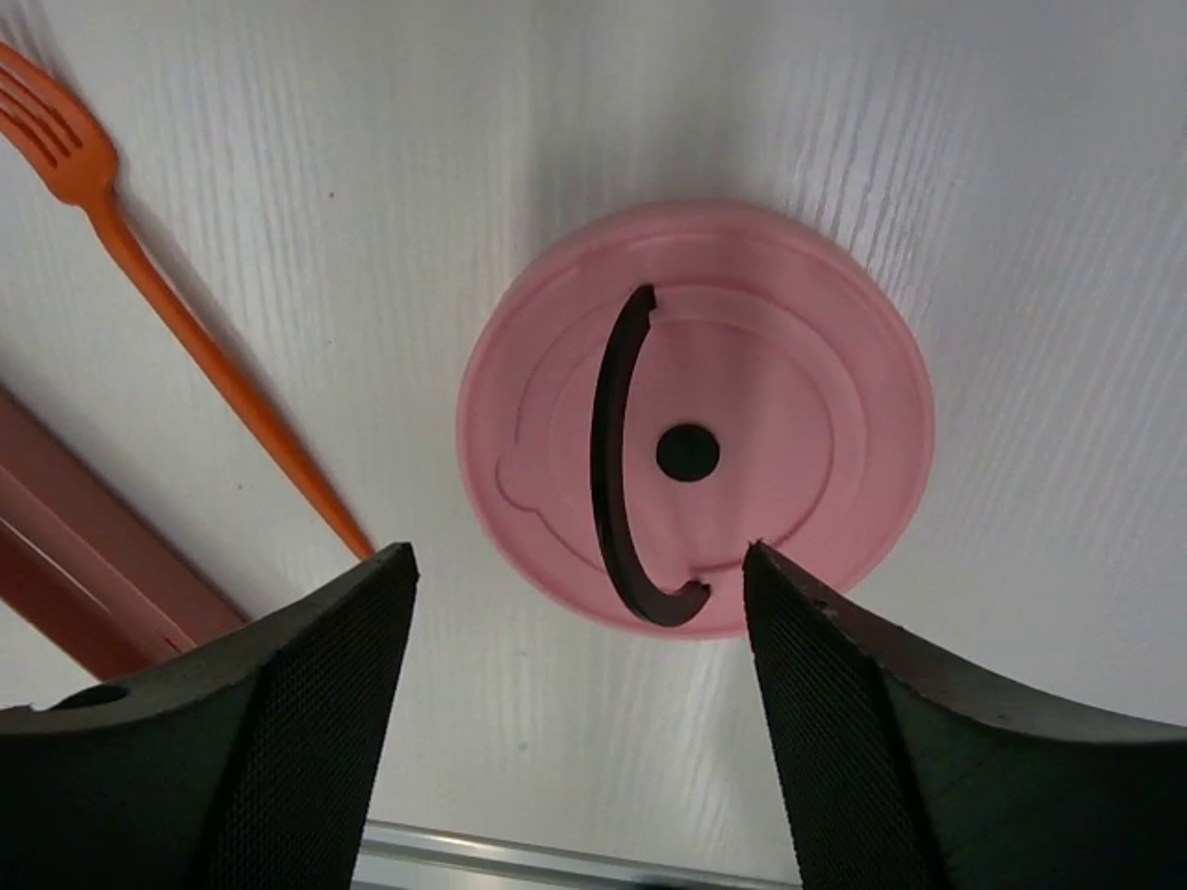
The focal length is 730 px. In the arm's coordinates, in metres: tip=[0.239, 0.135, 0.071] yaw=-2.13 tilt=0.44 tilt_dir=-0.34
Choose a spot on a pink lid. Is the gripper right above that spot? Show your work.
Pink lid: pixel (776, 351)
Going straight down, the gripper lands at: (581, 517)
Gap right in the image ~ 0.045 m
Gap up in the image ~ 0.027 m
Image right, in the arm's axes = (cos(yaw), sin(yaw)) = (cos(-2.13), sin(-2.13)) = (-0.531, -0.848)
Image up, in the arm's axes = (-sin(yaw), cos(yaw)) = (0.848, -0.531)
Move = gap right * image right + gap up * image up = 0.045 * (-0.531, -0.848) + 0.027 * (0.848, -0.531) = (-0.001, -0.052) m
New position = tip + move = (0.239, 0.135) + (-0.001, -0.052) = (0.238, 0.083) m
Length of the move = sqrt((-0.001)**2 + (-0.052)**2) = 0.052 m
Lined up (within 0.02 m)? 0.052 >= 0.02, so no
